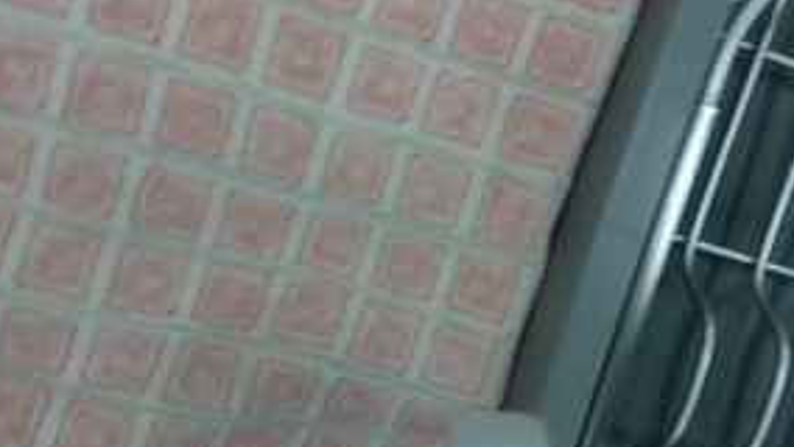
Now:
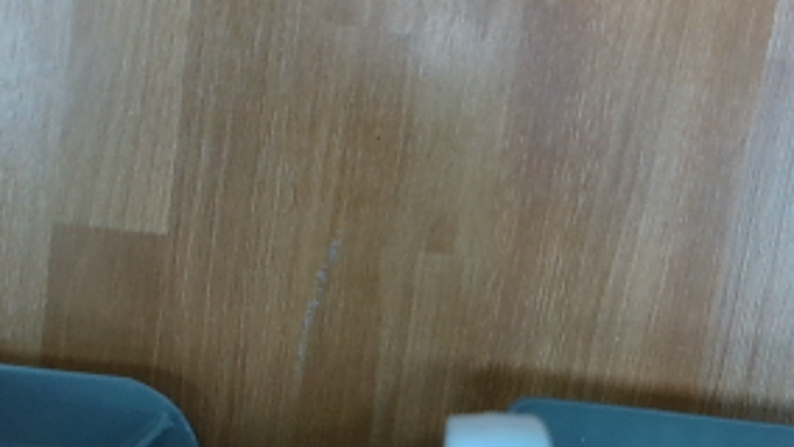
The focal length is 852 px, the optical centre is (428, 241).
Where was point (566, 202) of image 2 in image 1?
out of view
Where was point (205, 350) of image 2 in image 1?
out of view
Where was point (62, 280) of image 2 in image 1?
out of view
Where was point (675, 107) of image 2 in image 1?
out of view
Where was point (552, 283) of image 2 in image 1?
out of view
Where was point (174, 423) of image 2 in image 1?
out of view
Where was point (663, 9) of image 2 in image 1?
out of view
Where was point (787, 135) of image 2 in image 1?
out of view
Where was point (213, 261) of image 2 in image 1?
out of view
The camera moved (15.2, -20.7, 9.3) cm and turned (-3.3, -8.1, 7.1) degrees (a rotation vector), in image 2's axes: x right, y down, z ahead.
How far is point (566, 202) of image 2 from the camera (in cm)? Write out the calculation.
Match in image 1: out of view, so can't triangulate
Depth ~ 22.7 cm
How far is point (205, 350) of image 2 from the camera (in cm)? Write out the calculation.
Match in image 1: out of view, so can't triangulate
Depth ~ 22.2 cm
